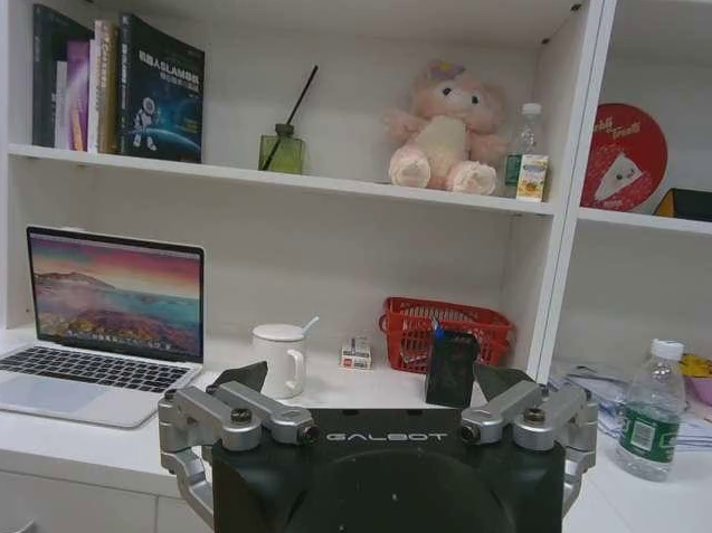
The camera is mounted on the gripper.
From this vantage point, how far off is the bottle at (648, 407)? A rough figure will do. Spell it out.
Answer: five hundred thirty-five millimetres
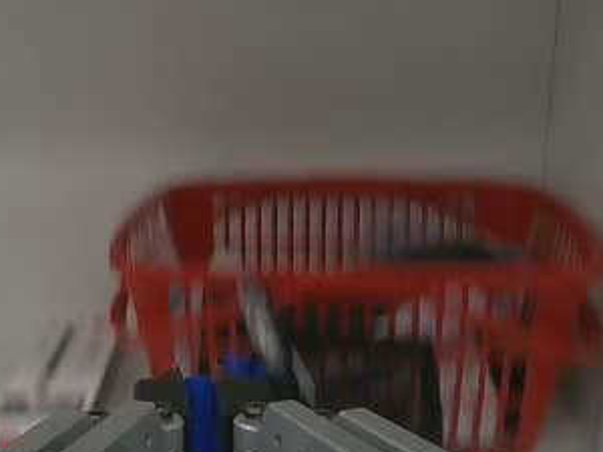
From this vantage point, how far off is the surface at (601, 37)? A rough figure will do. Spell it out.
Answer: four hundred twenty-six millimetres
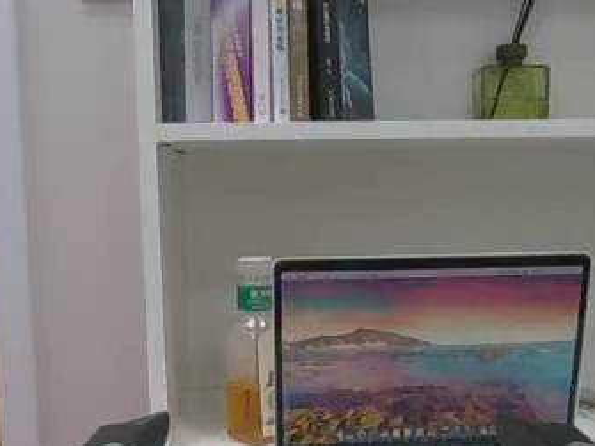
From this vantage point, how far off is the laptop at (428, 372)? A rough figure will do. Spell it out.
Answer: six hundred forty millimetres
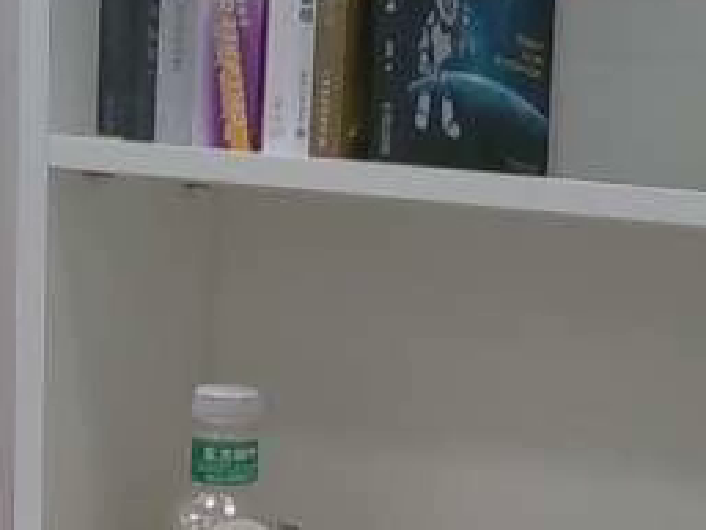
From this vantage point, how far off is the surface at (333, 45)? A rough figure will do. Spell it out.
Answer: six hundred forty-one millimetres
